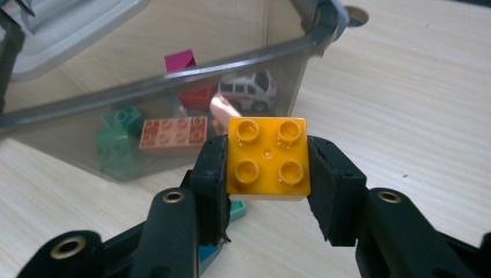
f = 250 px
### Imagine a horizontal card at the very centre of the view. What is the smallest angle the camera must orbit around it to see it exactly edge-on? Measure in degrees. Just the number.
59

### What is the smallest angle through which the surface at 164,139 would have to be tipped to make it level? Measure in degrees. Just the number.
84

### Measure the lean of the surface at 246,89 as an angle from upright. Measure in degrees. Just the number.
7

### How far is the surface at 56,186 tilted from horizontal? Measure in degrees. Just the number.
0

